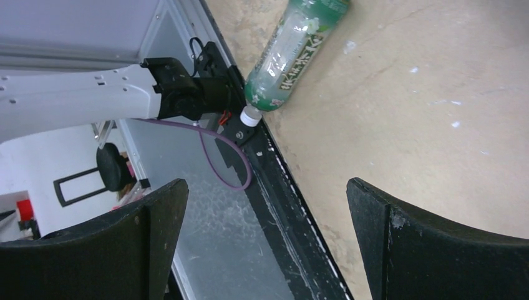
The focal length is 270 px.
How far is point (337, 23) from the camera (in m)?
0.340
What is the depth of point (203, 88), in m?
0.440
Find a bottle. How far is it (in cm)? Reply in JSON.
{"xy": [311, 18], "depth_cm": 30.0}
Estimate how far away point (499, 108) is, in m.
0.250
